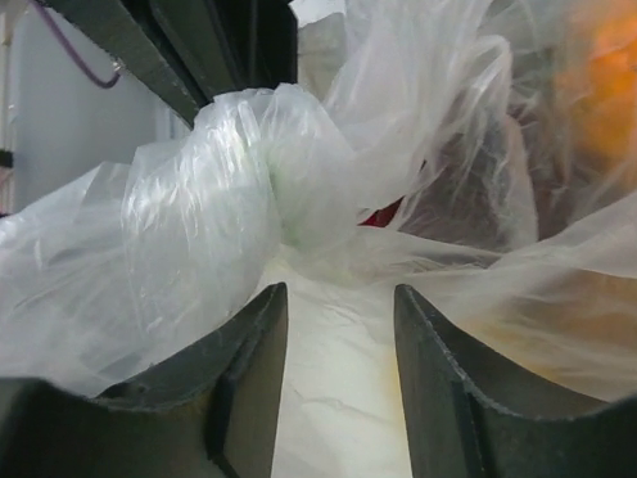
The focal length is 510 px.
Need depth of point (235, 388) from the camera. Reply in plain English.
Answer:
From the look of it, point (235, 388) is 0.080m from the camera.
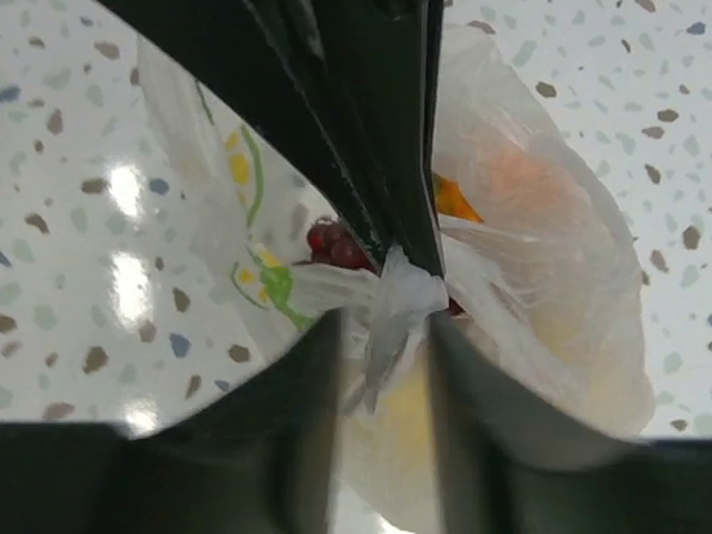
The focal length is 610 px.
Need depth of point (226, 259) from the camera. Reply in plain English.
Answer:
From the look of it, point (226, 259) is 0.452m from the camera.
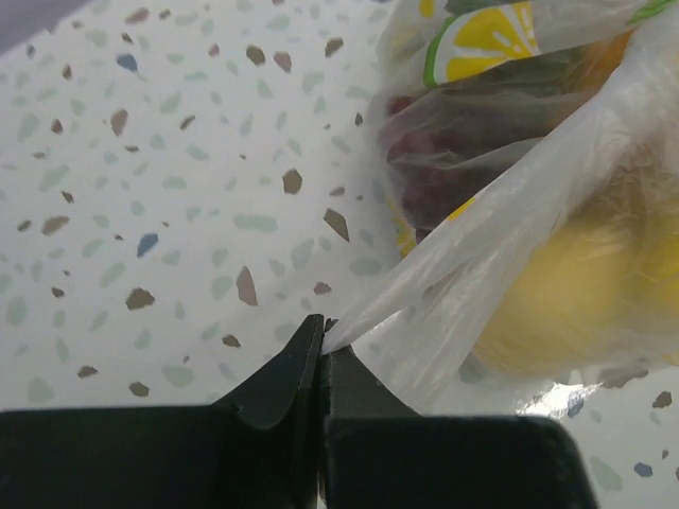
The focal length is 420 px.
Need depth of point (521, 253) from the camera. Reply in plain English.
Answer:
From the look of it, point (521, 253) is 0.144m from the camera.
